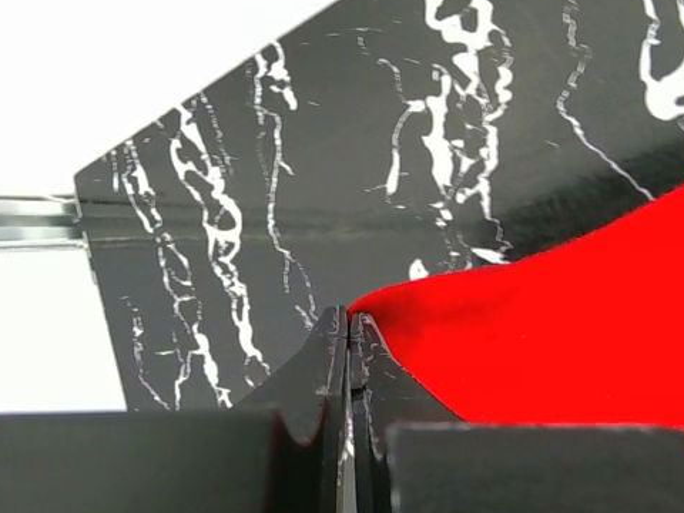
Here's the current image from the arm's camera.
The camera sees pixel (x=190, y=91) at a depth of 0.308 meters.
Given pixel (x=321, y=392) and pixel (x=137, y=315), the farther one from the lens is pixel (x=137, y=315).
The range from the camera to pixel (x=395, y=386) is 0.094 meters.
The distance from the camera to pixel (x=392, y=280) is 0.249 meters.
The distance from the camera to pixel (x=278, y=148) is 0.280 meters.
